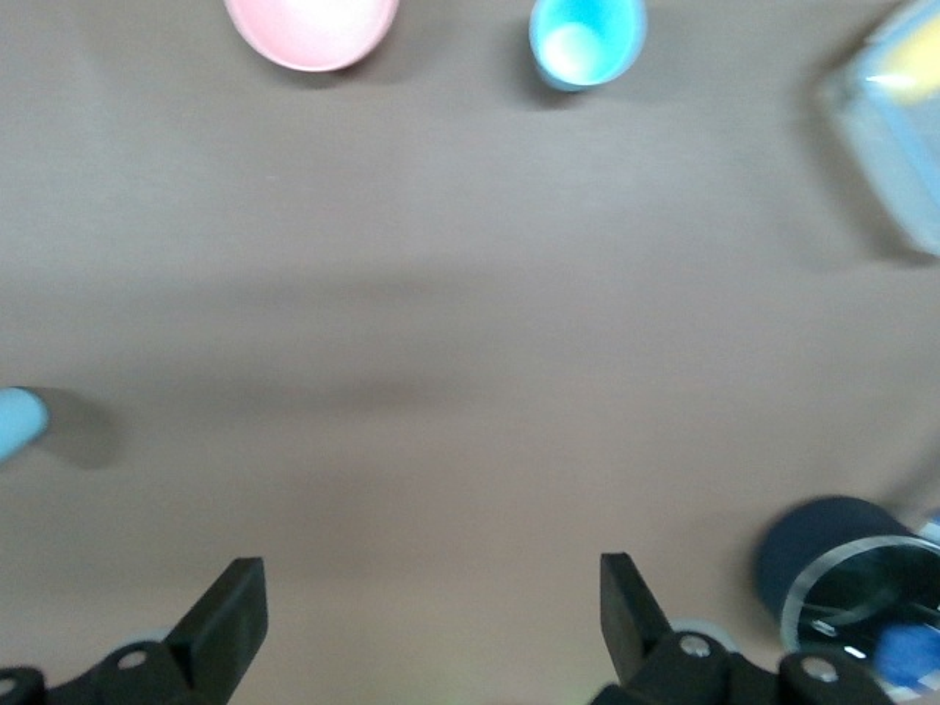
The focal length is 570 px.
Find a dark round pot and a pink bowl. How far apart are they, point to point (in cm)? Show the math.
Dark round pot: pixel (836, 573), depth ≈ 55.2 cm
Pink bowl: pixel (310, 25), depth ≈ 47.4 cm
Difference in the image plane ≈ 69.6 cm
Depth difference = 55.2 - 47.4 = 7.8 cm
Total distance = sqrt(difference in the image plane^2 + depth difference^2) = sqrt(69.6^2 + 7.8^2) = 70.0 cm
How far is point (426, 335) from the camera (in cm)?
55.1
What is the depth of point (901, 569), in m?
0.537
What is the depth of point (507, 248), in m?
0.528
